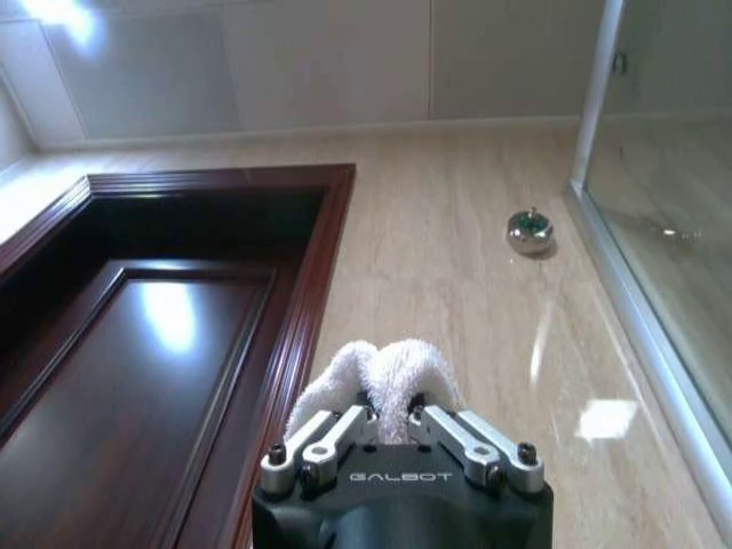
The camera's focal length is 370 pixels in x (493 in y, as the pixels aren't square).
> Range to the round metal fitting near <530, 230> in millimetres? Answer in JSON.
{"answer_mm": 745}
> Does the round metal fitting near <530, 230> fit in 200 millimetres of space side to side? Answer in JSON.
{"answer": true}
